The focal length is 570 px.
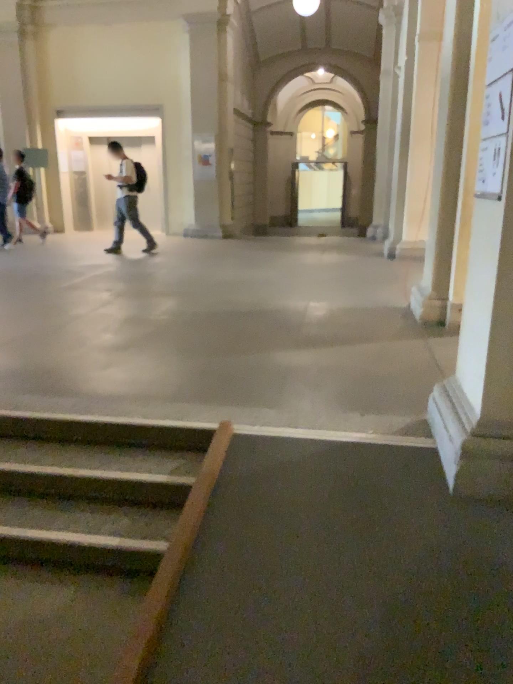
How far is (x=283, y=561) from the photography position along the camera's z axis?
203 cm

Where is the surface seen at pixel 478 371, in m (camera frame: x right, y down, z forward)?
(0.95, 0.16, 2.45)

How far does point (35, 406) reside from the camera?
126 inches

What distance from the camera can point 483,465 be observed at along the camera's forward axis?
7.63ft

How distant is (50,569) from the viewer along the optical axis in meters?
2.45

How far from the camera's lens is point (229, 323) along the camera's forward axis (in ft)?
16.0

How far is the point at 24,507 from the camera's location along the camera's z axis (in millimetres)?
2703

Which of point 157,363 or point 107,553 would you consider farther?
point 157,363

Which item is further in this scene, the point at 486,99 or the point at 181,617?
the point at 486,99

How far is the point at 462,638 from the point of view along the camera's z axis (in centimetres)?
171

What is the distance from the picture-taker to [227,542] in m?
2.13

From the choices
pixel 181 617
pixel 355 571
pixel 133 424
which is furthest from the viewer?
pixel 133 424

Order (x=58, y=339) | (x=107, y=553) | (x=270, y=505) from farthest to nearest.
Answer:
(x=58, y=339) > (x=107, y=553) > (x=270, y=505)

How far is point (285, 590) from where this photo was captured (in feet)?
6.23

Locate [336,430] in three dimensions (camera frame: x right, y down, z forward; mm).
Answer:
(413, 486, 2904)

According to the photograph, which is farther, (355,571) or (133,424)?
(133,424)

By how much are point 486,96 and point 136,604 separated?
2.51m

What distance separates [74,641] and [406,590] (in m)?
1.20

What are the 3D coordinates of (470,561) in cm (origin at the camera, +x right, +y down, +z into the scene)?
(76, 80, 201)

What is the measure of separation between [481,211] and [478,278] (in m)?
0.30

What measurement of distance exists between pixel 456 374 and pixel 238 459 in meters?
1.10

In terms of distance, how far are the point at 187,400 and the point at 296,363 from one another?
3.07 feet

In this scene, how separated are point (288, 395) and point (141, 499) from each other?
1.05m
